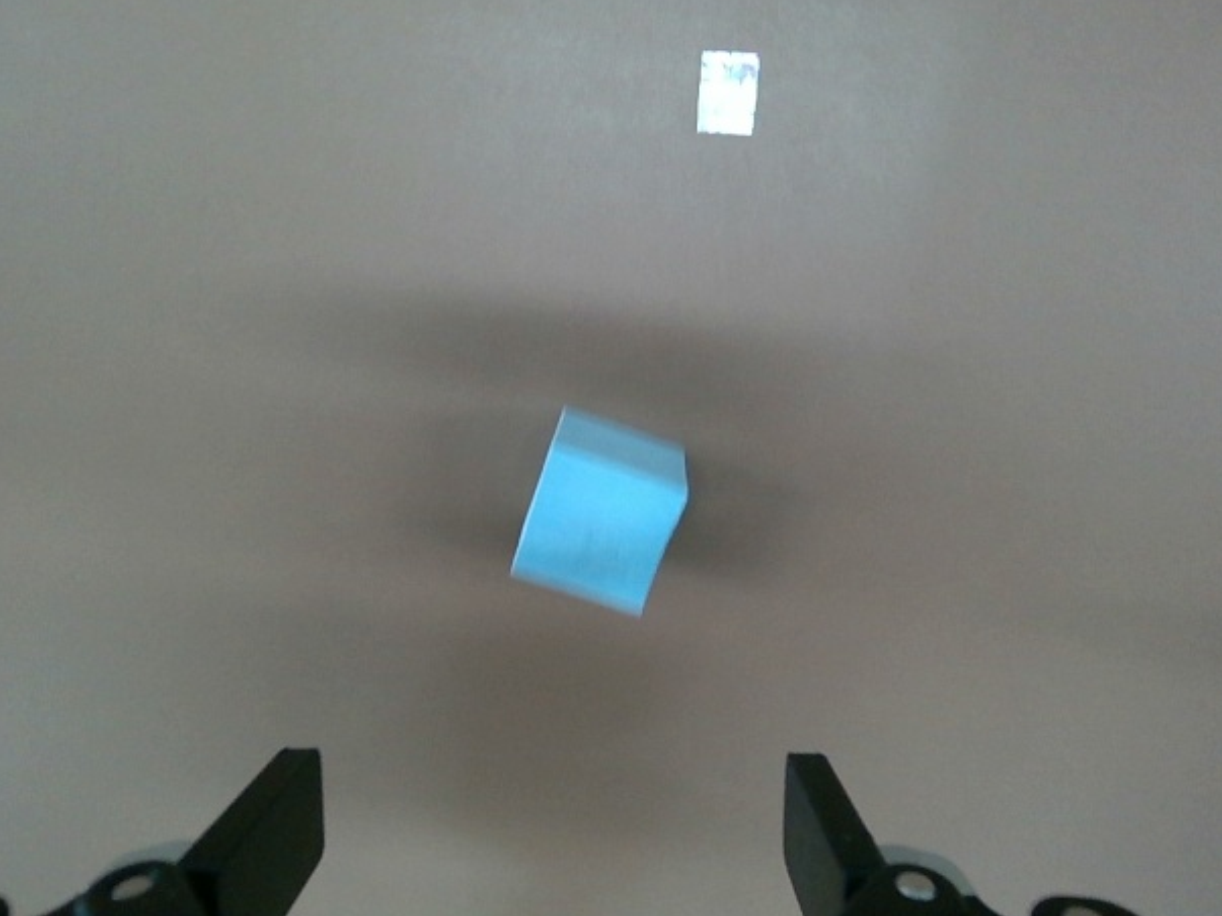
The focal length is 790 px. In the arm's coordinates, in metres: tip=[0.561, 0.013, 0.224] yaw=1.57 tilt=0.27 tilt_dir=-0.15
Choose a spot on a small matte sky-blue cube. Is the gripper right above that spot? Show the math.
Small matte sky-blue cube: at (611, 493)
Where the gripper would land: (598, 473)
Error right in the image ≈ 0.005 m
Error up in the image ≈ -0.009 m
Image right, in the arm's axes = (cos(yaw), sin(yaw)) = (cos(1.57), sin(1.57)) = (0.001, 1.000)
Image up, in the arm's axes = (-sin(yaw), cos(yaw)) = (-1.000, 0.001)
Move = error right × image right + error up × image up = 0.005 × (0.001, 1.000) + (-0.009) × (-1.000, 0.001) = (0.009, 0.005) m
Target = tip + move = (0.561, 0.013) + (0.009, 0.005) = (0.570, 0.018) m
Length of the move = √(0.009² + 0.005²) = 0.010 m
Lined up (within 0.02 m)? 0.010 < 0.02, so yes
